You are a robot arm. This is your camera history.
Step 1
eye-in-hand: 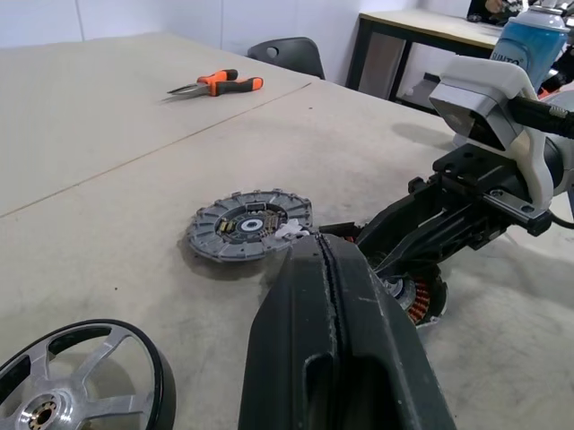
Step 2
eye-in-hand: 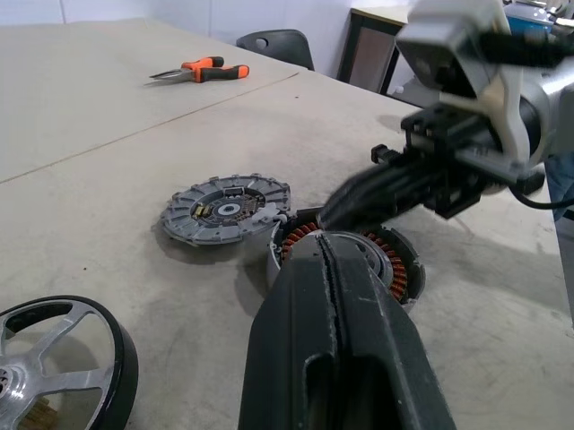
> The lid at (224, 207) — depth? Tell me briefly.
Roughly 25.1 centimeters.
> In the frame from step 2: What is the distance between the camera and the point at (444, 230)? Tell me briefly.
29.9 centimeters, roughly.
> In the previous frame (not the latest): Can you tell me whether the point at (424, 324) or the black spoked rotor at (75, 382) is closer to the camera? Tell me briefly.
It's the black spoked rotor at (75, 382).
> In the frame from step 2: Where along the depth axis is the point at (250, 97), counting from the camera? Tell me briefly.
Depth: 46.9 centimeters.
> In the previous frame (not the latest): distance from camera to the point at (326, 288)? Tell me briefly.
It's roughly 6.9 centimeters from the lens.
